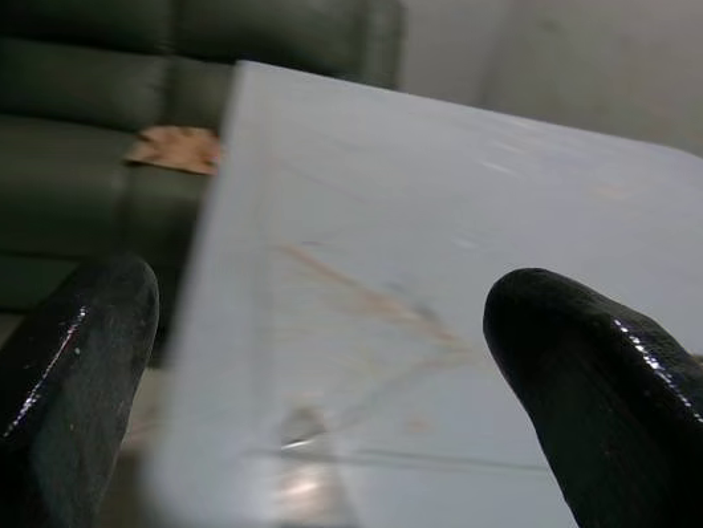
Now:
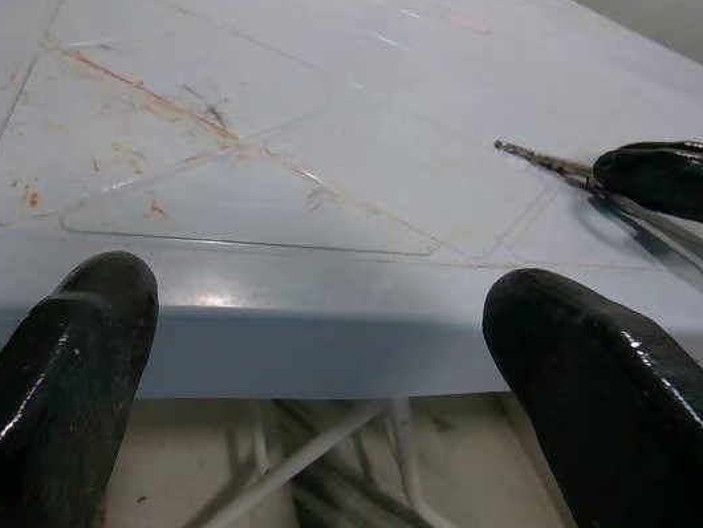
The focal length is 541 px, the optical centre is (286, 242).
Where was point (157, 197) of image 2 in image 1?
[412, 408]
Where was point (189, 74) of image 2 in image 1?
[390, 270]
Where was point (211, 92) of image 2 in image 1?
[413, 288]
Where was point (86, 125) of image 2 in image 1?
[329, 329]
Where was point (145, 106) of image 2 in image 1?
[367, 307]
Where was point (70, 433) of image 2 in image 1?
on the gripper
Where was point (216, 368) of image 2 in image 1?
out of view
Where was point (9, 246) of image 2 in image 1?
[314, 463]
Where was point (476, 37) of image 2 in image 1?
[620, 209]
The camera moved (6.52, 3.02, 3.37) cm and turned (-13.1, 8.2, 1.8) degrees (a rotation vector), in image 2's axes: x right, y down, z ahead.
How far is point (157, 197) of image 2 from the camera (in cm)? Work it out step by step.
In image 1: (412, 408)
Lens distortion: small
With the camera's turn undone = (412, 408) rotated by (13.1, -8.2, -1.8) degrees = (332, 275)
Disparity in x = 332 - 157 = 175 px
Pixels from centre = 332 - 286 = 46 px
Depth = (focal length × move right - pixels from centre × move ahead) / disparity = (541 × 6.52 - 46 × 3.37) / 175 = (3527.32 - 155.02) / 175 = 3372.3 / 175 = 19.3 cm
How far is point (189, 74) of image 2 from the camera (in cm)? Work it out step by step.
In image 1: (390, 270)
Lens distortion: small
With the camera's turn undone = (390, 270) rotated by (13.1, -8.2, -1.8) degrees = (311, 144)
Disparity in x = 311 - 189 = 122 px
Pixels from centre = 311 - 286 = 25 px
Depth = (focal length × move right - pixels from centre × move ahead) / disparity = (541 × 6.52 - 25 × 3.37) / 122 = (3527.32 - 84.25) / 122 = 3443.07 / 122 = 28.2 cm
